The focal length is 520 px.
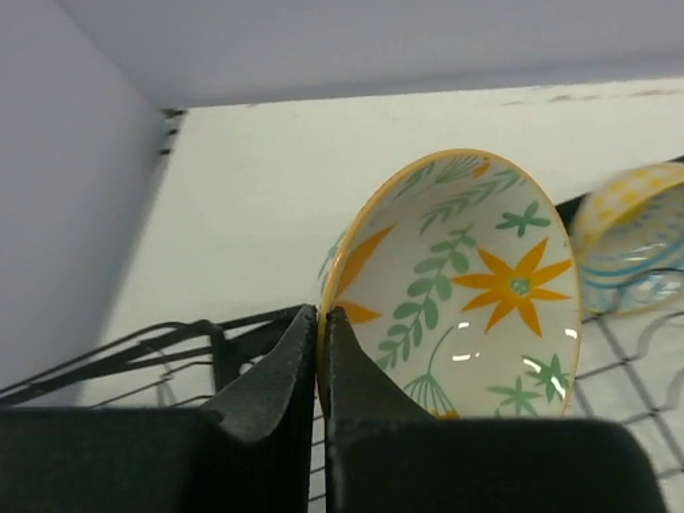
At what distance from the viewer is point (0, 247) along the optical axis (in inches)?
18.63

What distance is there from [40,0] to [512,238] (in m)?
0.531

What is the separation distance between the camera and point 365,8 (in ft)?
1.513

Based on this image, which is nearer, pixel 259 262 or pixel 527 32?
pixel 527 32

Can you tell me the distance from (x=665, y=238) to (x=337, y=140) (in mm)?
314

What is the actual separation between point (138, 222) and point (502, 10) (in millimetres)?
451

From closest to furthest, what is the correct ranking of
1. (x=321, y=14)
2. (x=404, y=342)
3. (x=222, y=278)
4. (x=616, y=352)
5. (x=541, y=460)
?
(x=541, y=460)
(x=404, y=342)
(x=616, y=352)
(x=321, y=14)
(x=222, y=278)

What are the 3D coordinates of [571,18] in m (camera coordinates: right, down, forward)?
(0.190, -0.197, 0.426)

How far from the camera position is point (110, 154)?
23.36 inches

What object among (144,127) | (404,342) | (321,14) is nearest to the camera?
(404,342)

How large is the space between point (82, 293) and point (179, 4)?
1.030 ft

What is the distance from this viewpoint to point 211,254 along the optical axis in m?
0.534

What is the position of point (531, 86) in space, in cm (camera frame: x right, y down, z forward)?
(18.1, -16.3, 49.5)

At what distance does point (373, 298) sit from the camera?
7.61 inches

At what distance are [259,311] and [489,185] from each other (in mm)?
336

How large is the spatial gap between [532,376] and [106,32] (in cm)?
55.5

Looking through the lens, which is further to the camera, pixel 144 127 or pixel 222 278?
pixel 144 127

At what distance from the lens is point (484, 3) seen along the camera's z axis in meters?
0.432

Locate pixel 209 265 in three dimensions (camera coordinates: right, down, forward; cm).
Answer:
(-13.5, 0.9, 53.0)

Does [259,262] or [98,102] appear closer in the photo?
[259,262]

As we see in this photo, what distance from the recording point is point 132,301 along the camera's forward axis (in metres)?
0.544

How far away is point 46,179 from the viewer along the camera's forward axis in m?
0.516

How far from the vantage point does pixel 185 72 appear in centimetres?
58.6
